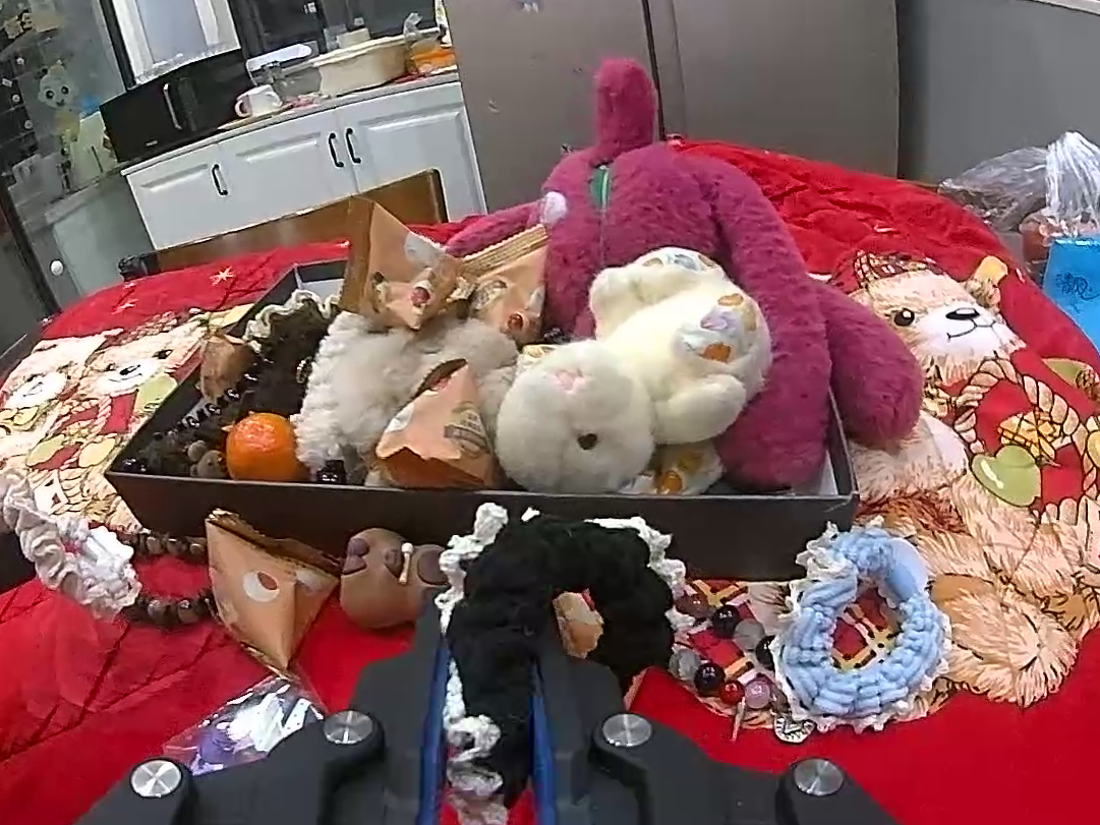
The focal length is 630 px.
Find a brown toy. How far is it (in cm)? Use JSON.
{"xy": [385, 578], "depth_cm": 20.2}
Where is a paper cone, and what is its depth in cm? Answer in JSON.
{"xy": [268, 583], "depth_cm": 20.2}
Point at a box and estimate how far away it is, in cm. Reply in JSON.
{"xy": [700, 522], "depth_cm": 18.5}
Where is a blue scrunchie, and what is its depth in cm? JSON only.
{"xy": [863, 644], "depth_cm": 16.7}
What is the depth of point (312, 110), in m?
1.593
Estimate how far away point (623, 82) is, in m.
0.237
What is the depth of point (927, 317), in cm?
26.2
